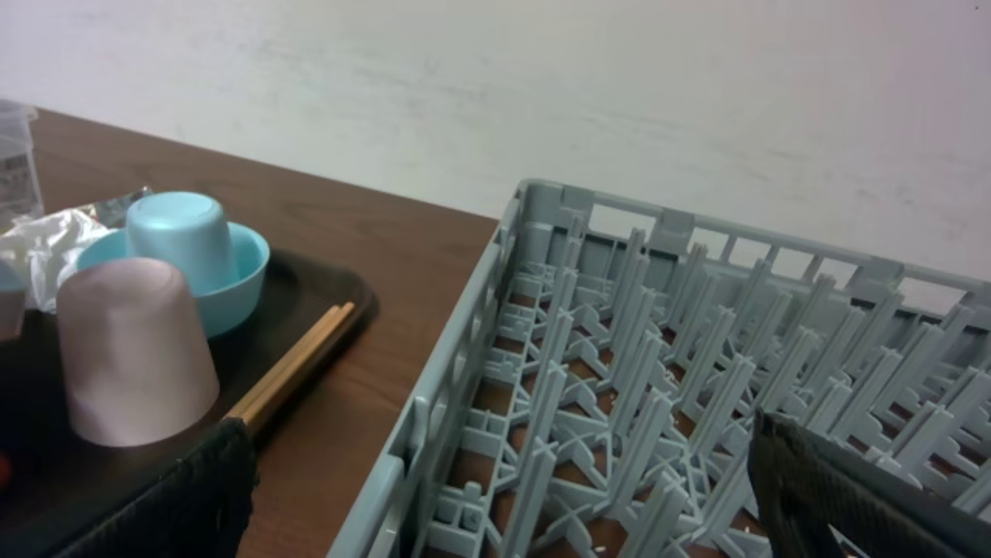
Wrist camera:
sideways offset the light blue bowl located at [225, 304] vs gripper
Answer: 18.1 cm to the left or so.
Need the left-right offset of the brown tray located at [78, 475] wrt the fingertips.
Answer: Something like 20.9 cm to the left.
If the hand keeps moving straight where it points, how far until the fingertips are level with the light blue bowl located at [225, 304]?
Answer: 22.6 cm forward.
